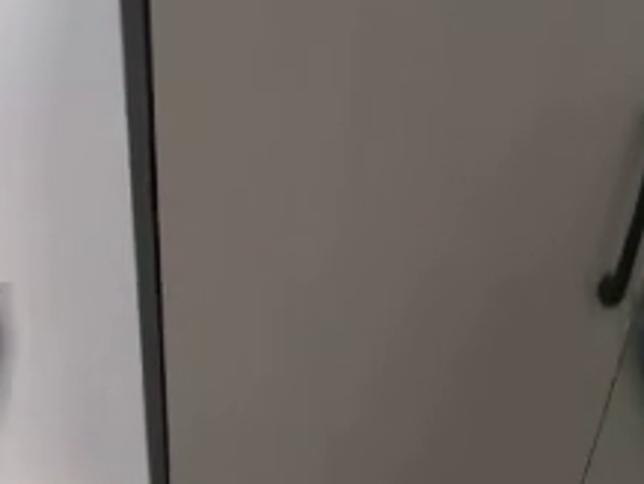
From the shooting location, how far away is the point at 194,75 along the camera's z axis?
352 mm

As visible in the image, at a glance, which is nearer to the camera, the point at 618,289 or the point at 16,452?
the point at 618,289

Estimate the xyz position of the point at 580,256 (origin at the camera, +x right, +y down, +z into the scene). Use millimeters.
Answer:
(104, 7, 406)

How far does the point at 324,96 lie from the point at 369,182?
0.04 m

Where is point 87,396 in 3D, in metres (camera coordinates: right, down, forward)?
(-0.174, 0.114, 0.705)

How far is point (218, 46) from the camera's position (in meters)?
0.35

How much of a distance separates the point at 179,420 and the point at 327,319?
8.4 cm

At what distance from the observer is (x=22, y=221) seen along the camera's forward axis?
2.037 feet

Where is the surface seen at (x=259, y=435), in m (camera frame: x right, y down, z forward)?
(-0.029, 0.089, 0.440)

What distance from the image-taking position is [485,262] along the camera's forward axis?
403 millimetres

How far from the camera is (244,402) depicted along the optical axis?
0.43 m

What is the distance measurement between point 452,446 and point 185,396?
12.9 cm

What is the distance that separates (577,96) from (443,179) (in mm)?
56

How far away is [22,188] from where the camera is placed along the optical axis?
60.9cm

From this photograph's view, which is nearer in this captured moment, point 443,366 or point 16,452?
point 443,366

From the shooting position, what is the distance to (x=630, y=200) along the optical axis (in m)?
0.40

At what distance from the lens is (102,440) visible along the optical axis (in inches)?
28.78

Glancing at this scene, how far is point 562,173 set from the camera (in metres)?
0.39

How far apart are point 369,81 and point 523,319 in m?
0.13

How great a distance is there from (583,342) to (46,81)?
0.34 m

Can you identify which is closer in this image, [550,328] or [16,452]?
[550,328]
